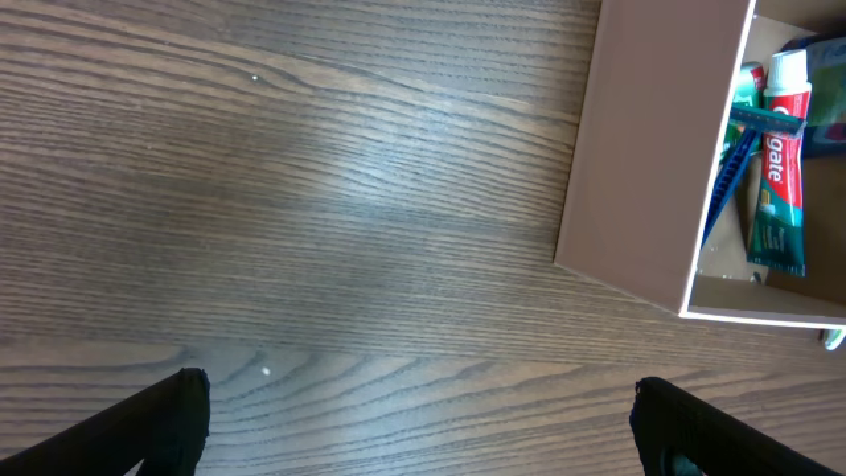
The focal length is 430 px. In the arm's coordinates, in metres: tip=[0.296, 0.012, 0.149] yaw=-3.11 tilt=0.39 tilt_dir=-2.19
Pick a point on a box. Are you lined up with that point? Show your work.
Box: at (674, 45)
Where the gripper would land: (355, 258)
Error right in the image: about 0.143 m
Error up in the image: about 0.109 m
Image right, in the arm's axes = (cos(yaw), sin(yaw)) = (cos(-3.11), sin(-3.11)) = (-1.000, -0.032)
Image up, in the arm's axes = (-sin(yaw), cos(yaw)) = (0.032, -1.000)
Move = error right * image right + error up * image up = 0.143 * (-1.000, -0.032) + 0.109 * (0.032, -1.000) = (-0.140, -0.114) m
New position = tip + move = (0.296, 0.012) + (-0.140, -0.114) = (0.156, -0.102) m
Distance to move = sqrt((-0.140)^2 + (-0.114)^2) = 0.181 m
Lined up (within 0.02 m)? 0.181 >= 0.02, so no
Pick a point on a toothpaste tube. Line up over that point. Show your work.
Toothpaste tube: at (776, 246)
Where the gripper would land: (355, 258)
Error right in the image: about 0.282 m
Error up in the image: about 0.003 m
Image right, in the arm's axes = (cos(yaw), sin(yaw)) = (cos(-3.11), sin(-3.11)) = (-1.000, -0.032)
Image up, in the arm's axes = (-sin(yaw), cos(yaw)) = (0.032, -1.000)
Move = error right * image right + error up * image up = 0.282 * (-1.000, -0.032) + 0.003 * (0.032, -1.000) = (-0.282, -0.012) m
New position = tip + move = (0.296, 0.012) + (-0.282, -0.012) = (0.014, 0.000) m
Distance to move = sqrt((-0.282)^2 + (-0.012)^2) = 0.282 m
Lined up before the move (within 0.02 m)? 0.282 >= 0.02, so no
